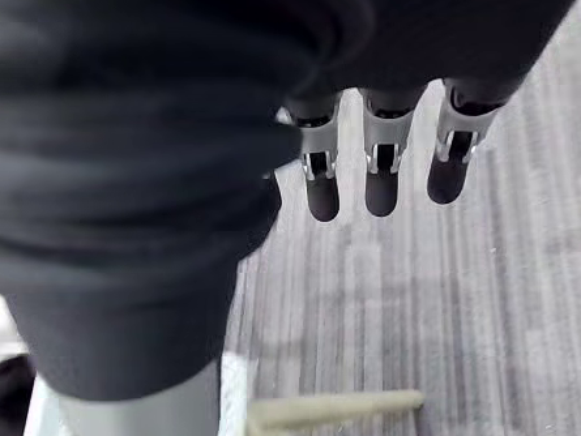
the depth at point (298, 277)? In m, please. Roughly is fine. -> 0.77
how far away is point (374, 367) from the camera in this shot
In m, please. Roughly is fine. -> 0.62
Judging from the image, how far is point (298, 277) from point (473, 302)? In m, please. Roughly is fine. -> 0.32
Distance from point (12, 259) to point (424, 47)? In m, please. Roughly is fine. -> 0.07
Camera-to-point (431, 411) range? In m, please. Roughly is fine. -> 0.56
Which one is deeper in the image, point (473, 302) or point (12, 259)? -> point (473, 302)
